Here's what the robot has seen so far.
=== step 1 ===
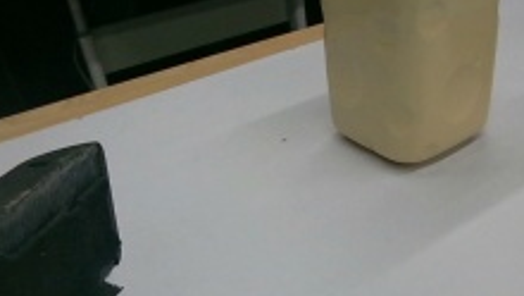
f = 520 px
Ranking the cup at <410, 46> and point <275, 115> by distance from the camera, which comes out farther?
point <275, 115>

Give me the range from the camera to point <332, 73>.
about 12.5 in

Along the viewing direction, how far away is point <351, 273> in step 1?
about 9.3 in

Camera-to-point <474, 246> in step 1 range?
about 9.3 in

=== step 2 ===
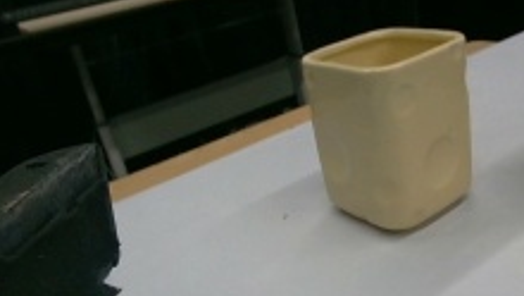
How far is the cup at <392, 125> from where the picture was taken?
about 11.2 in

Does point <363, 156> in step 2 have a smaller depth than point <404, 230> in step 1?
no

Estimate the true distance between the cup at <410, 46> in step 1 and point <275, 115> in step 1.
about 5.9 in

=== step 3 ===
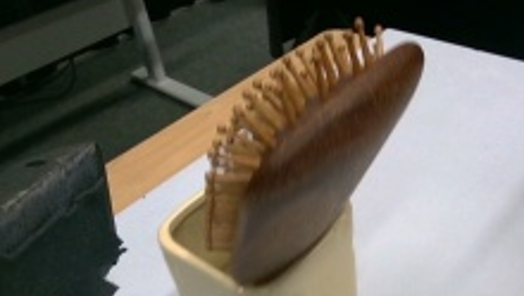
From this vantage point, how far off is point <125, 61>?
about 87.2 in

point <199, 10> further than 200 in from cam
no

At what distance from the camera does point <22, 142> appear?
about 72.2 in

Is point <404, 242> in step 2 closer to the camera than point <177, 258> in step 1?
no

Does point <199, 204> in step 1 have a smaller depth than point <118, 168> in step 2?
yes

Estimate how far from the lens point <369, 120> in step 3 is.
about 6.8 in

